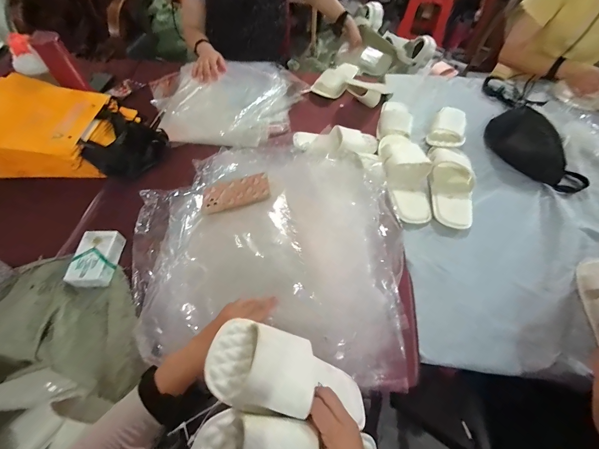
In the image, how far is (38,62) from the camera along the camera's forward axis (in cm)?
68.1

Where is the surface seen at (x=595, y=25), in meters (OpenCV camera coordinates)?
(0.905, -0.609, 0.836)

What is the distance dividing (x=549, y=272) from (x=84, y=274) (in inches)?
35.69

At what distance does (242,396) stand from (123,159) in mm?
635

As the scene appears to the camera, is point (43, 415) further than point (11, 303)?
Yes

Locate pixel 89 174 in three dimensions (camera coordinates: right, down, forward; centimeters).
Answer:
(-50.1, -11.9, 65.1)

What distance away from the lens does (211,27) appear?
1.050 meters

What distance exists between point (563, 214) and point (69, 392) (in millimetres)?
1149

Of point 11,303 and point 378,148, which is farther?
point 378,148

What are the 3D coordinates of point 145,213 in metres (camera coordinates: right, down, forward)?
(-0.343, -0.024, 0.609)

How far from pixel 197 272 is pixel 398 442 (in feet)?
2.842

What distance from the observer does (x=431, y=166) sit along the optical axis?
2.200ft

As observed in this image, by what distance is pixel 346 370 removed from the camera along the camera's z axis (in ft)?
1.390

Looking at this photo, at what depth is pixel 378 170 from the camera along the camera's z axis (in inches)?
22.97

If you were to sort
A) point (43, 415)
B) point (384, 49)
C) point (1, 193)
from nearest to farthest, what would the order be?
point (43, 415), point (1, 193), point (384, 49)

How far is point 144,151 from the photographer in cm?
69.4

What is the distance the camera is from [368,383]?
0.419 m

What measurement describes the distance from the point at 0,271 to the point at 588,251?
45.89 inches

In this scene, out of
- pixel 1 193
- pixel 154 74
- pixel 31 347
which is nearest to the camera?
pixel 31 347

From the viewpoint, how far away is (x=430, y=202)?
64.6 cm

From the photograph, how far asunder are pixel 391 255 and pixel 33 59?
3.144 ft

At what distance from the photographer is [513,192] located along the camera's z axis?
66.5 centimetres

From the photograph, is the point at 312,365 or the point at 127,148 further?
the point at 127,148
